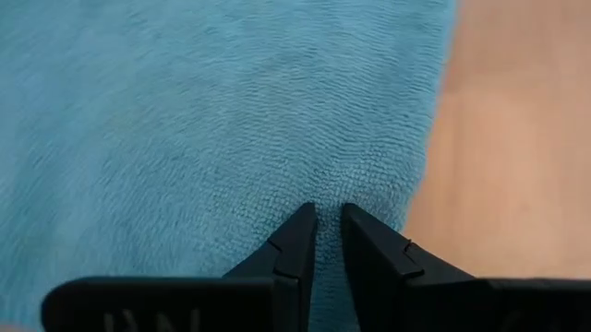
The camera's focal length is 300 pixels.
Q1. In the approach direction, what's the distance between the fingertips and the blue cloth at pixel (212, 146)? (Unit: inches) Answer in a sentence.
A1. Projected onto the approach axis, the distance from the fingertips to the blue cloth at pixel (212, 146) comes to 0.6 inches.

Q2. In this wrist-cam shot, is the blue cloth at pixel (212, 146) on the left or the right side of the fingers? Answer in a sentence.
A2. To grasp the blue cloth at pixel (212, 146), the jaws have to slide left.

